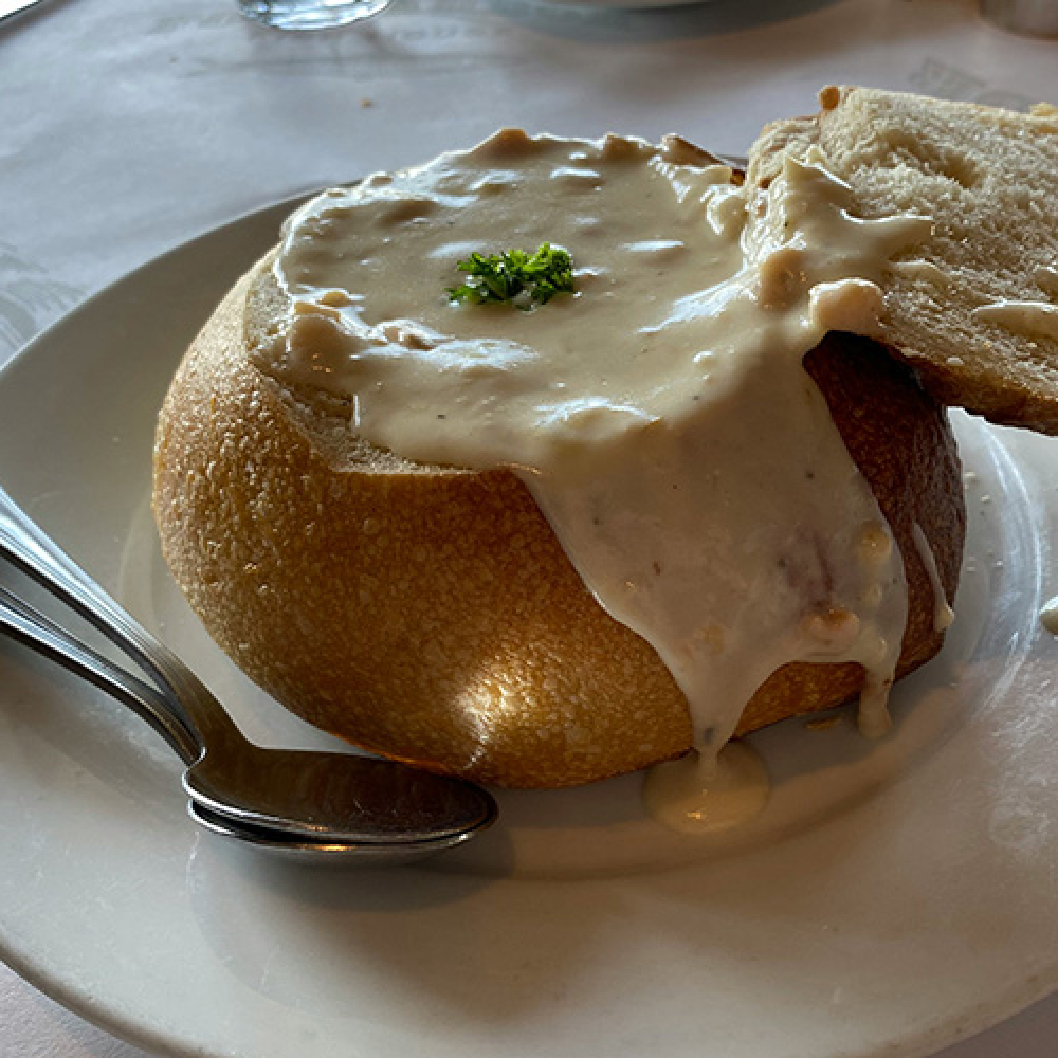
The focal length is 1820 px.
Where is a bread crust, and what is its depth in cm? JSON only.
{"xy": [472, 570], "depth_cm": 30.2}
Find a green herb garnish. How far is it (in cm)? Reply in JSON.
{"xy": [515, 278], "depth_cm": 32.6}
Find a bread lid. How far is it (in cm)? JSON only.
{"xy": [1025, 269], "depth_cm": 33.0}
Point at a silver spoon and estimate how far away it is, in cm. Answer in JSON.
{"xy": [248, 775], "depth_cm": 31.1}
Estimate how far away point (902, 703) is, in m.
0.325
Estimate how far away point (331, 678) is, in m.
0.316
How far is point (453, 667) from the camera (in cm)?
30.7
